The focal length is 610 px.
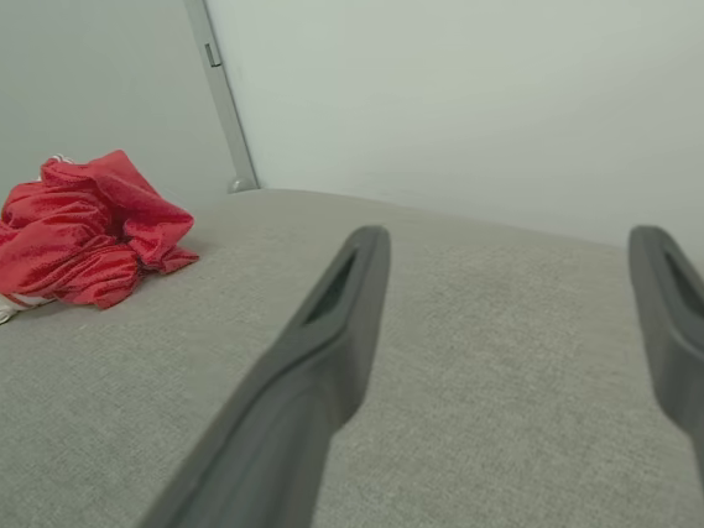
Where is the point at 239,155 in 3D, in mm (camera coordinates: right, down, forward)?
(-183, -185, 1073)

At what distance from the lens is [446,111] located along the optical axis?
72.8 cm

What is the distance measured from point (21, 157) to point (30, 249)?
0.46 m

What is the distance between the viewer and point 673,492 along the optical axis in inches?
8.99

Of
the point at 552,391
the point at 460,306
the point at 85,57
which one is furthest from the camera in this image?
the point at 85,57

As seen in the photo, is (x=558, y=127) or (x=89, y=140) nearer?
(x=558, y=127)

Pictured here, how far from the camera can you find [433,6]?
671 mm

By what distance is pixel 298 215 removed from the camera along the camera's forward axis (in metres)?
0.60

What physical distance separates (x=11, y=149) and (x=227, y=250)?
48.4cm

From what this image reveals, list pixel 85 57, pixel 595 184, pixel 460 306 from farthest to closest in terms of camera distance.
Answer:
pixel 85 57 > pixel 595 184 > pixel 460 306

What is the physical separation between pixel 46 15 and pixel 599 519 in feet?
2.94

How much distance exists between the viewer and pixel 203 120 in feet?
3.36

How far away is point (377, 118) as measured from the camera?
0.82m

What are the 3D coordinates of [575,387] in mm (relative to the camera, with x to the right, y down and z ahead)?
(112, 63, 294)

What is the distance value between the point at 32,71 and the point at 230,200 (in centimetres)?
37.6

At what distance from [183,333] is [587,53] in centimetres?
44.0

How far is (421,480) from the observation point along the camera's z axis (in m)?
0.27

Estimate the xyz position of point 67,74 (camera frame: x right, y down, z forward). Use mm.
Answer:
(-372, -255, 887)

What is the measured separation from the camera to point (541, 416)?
11.17 inches

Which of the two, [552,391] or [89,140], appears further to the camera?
[89,140]

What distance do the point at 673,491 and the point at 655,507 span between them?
0.039 ft

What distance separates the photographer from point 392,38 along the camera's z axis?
738 mm

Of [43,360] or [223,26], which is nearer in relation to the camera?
[43,360]
